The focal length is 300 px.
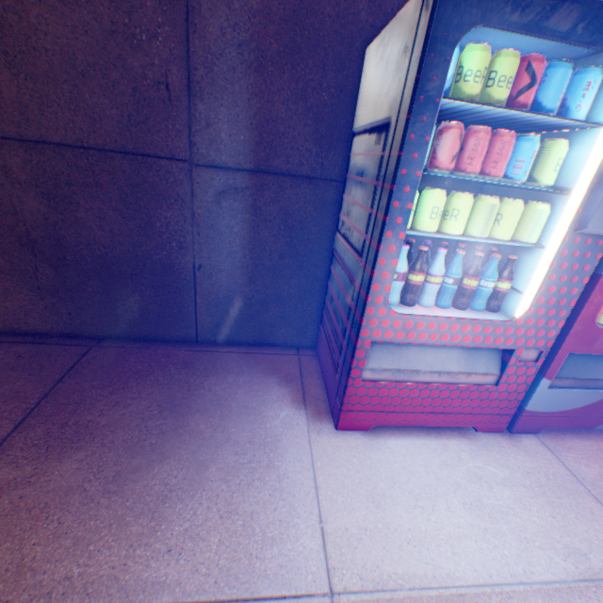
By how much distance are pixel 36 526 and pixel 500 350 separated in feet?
7.64

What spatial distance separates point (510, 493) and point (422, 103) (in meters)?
1.88

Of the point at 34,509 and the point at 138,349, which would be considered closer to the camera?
the point at 34,509

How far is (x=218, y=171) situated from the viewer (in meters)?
1.90

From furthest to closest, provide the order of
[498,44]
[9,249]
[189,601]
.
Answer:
[9,249] > [498,44] > [189,601]

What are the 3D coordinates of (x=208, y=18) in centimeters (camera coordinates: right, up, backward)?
(-49, 148, -158)

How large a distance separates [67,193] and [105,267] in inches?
19.4

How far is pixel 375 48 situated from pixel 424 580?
7.90 feet

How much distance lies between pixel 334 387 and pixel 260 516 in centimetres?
79

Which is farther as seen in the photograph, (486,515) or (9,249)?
(9,249)

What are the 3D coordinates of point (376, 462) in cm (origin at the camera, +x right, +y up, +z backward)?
(40, -86, -162)

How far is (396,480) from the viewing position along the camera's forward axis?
1542 millimetres

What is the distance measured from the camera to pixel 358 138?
173cm

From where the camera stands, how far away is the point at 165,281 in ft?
7.12

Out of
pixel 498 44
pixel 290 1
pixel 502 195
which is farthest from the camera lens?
pixel 502 195

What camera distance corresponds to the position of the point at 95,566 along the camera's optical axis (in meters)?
1.09

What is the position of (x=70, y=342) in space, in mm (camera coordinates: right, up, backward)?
(-1705, -302, -2223)

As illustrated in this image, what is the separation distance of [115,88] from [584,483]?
339cm

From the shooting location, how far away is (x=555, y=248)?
1445 mm

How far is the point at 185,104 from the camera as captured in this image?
68.1 inches

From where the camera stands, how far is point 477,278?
1.62 meters

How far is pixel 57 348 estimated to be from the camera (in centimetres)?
215

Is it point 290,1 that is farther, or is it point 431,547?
point 290,1
